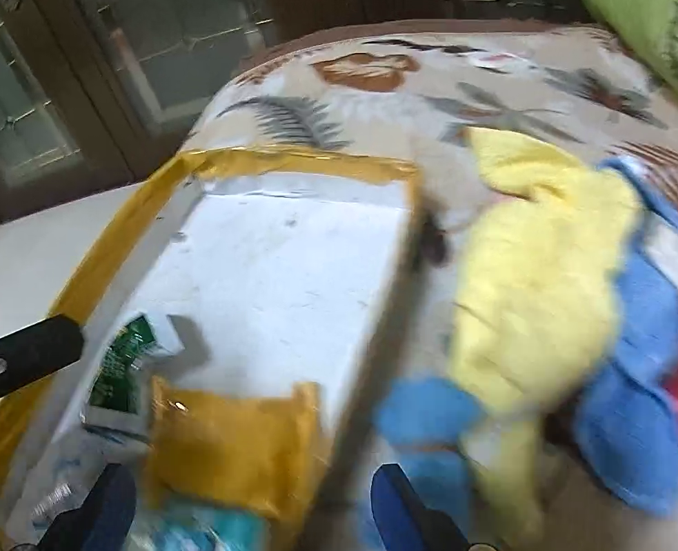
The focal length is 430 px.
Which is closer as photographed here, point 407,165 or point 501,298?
point 501,298

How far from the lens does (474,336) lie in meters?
0.18

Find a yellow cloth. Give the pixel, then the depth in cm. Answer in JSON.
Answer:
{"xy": [534, 292], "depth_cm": 17.5}

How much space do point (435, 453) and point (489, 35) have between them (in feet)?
2.05

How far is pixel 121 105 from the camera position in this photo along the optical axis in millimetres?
1155

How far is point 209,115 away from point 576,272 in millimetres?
473

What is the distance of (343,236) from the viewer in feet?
0.90

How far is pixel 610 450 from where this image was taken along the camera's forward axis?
15.8cm

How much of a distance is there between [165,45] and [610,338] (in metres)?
1.25

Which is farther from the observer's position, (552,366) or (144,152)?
(144,152)

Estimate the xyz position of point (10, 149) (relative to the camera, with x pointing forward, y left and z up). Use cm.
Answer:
(124.5, 121.4, 56.9)

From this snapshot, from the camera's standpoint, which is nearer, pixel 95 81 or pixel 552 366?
pixel 552 366

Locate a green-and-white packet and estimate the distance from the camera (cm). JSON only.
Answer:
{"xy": [121, 375], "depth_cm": 20.0}

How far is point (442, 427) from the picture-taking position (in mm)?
155

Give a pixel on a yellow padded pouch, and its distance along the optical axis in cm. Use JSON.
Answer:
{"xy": [230, 436], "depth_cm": 16.6}

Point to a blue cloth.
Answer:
(630, 416)

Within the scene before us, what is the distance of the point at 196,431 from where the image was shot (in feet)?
0.55

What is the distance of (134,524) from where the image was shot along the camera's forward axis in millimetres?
149

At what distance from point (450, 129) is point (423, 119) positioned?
30mm

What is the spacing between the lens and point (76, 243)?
3.814 feet

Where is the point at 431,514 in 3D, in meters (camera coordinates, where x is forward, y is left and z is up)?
(0.086, -0.024, -0.053)
